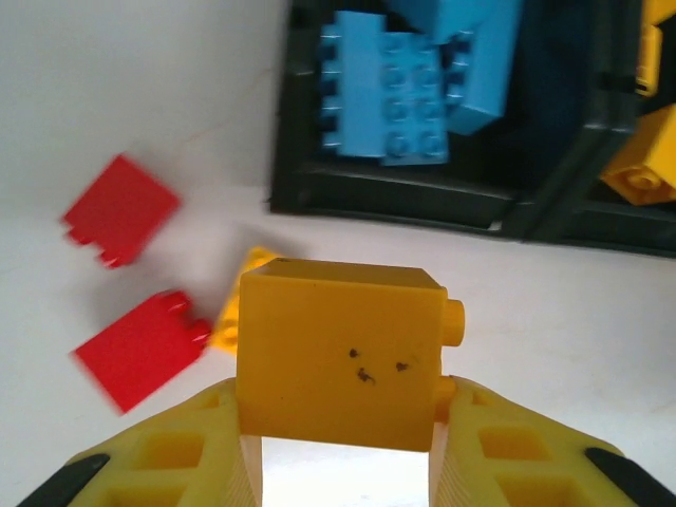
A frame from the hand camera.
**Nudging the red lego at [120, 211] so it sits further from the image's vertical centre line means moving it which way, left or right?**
left

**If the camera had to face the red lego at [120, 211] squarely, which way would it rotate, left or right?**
left

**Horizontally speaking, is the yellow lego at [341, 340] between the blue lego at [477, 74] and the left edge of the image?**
yes

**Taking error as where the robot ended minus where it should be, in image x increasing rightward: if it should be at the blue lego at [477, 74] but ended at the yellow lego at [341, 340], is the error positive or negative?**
negative

